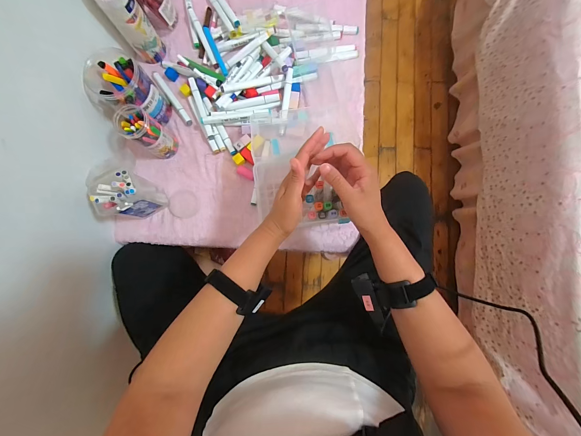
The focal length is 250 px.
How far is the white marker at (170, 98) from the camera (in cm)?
58.7
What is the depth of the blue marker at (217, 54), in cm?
58.3
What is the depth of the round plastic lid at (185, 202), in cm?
56.9
